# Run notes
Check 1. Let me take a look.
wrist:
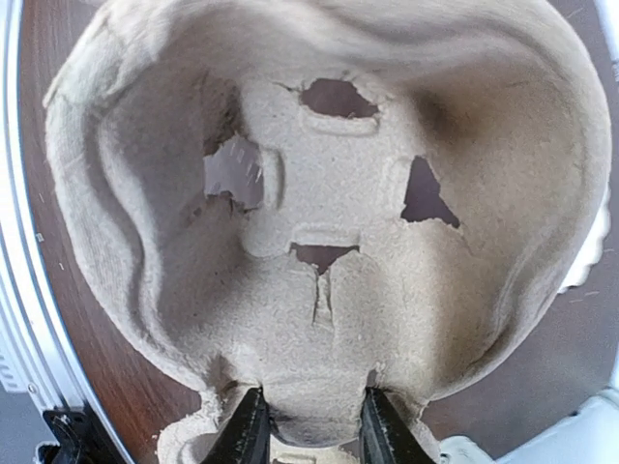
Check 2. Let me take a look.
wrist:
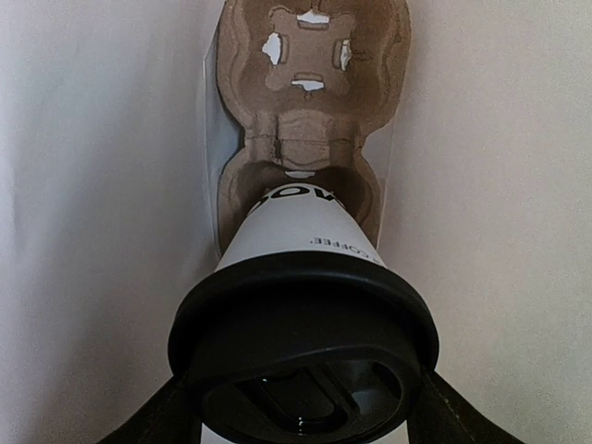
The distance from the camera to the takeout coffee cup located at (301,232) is 10.1 cm.
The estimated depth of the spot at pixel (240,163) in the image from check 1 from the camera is 22.2 cm.
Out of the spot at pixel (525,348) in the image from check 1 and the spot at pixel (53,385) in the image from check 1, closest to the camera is the spot at pixel (53,385) in the image from check 1.
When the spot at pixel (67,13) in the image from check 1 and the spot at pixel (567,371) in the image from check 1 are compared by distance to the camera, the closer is the spot at pixel (67,13) in the image from check 1.
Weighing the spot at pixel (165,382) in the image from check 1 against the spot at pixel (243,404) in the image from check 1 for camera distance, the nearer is the spot at pixel (243,404) in the image from check 1.
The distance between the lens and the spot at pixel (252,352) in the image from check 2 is 6.6 cm.
